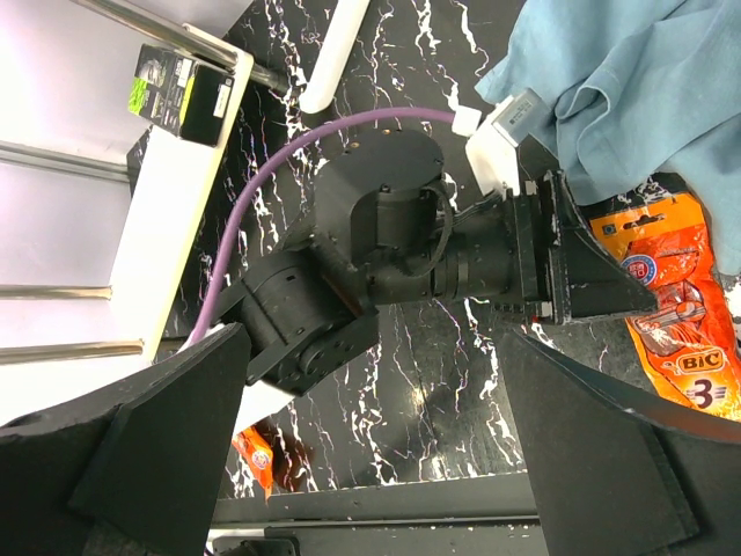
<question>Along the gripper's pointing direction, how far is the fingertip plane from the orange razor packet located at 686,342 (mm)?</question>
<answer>Roughly 83 mm.</answer>
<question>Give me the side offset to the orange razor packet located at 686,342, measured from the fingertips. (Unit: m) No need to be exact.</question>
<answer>Right by 0.21 m.</answer>
